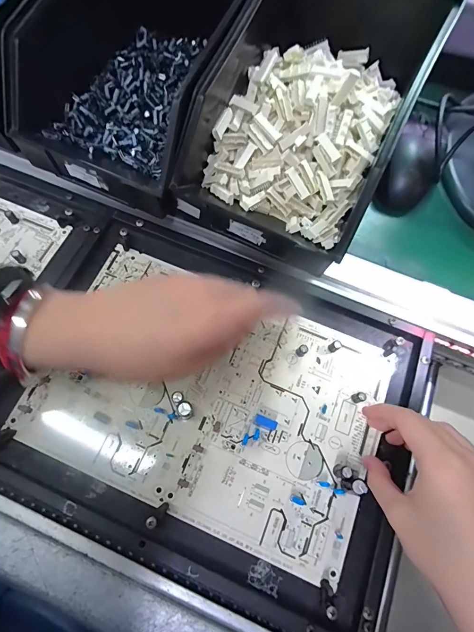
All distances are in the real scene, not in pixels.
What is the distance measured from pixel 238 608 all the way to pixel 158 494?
0.097 m

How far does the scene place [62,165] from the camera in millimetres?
293

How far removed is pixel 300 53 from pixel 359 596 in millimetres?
444

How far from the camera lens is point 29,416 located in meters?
0.257

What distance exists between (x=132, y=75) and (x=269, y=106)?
160 mm

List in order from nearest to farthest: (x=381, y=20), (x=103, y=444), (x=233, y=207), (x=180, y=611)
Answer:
(x=180, y=611)
(x=103, y=444)
(x=233, y=207)
(x=381, y=20)

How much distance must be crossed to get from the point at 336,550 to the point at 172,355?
19.8 centimetres

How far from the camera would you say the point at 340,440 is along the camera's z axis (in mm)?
277

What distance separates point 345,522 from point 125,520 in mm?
170

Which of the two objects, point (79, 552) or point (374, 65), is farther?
point (374, 65)

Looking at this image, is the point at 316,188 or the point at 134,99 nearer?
the point at 316,188

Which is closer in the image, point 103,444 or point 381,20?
point 103,444

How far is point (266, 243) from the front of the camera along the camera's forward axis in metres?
0.289

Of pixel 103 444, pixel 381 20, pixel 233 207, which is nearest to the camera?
pixel 103 444

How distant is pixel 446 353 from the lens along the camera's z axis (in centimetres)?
35.5

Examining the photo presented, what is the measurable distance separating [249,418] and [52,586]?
0.601 feet

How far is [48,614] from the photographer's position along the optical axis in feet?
0.833

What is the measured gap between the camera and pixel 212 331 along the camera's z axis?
19.0cm

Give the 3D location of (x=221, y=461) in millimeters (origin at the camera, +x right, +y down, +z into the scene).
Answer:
(-13, 120, 260)

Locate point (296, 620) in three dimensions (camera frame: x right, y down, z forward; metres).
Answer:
(0.042, 0.220, 0.225)

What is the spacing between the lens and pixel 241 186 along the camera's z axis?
29.9 cm

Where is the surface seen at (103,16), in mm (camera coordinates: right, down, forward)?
(-129, -281, 327)

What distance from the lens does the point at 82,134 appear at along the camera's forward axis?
319 mm
